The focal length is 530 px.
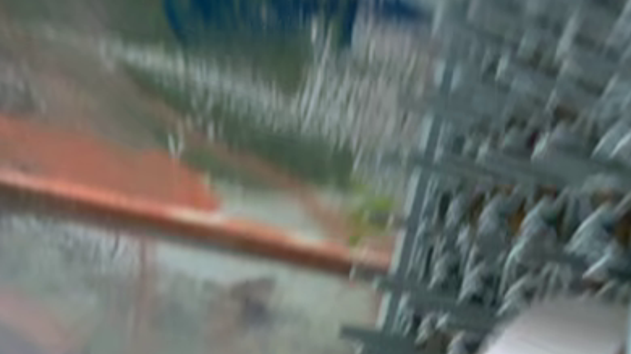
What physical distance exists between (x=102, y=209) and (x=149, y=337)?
140mm

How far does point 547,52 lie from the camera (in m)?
0.373

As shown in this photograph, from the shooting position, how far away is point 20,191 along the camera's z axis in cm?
51.0

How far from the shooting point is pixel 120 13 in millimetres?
523

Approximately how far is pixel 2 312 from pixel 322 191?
13.18 inches

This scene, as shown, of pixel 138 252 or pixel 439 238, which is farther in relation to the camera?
pixel 138 252

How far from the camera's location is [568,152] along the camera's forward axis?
338 mm

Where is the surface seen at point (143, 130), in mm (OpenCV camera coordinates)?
(-168, -45, 534)

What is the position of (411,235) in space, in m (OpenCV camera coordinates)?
(0.097, 0.059, 0.519)

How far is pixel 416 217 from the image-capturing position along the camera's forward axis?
0.518m

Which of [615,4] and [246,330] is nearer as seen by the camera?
[615,4]

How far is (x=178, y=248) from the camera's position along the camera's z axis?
0.550 m

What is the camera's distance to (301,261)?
1.916 feet

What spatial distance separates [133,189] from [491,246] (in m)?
0.348

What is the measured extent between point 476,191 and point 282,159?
0.221 meters

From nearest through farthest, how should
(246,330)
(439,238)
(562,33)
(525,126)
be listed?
(562,33), (525,126), (439,238), (246,330)

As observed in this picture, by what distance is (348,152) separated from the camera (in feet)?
1.927

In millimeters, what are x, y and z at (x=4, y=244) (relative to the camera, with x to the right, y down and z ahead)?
(-292, 65, 509)

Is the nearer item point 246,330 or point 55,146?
point 55,146

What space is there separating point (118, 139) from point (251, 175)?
0.133 m

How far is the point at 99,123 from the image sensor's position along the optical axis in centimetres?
52.4

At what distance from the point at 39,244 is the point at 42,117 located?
0.397 ft

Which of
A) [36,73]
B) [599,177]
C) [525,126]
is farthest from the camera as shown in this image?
[36,73]
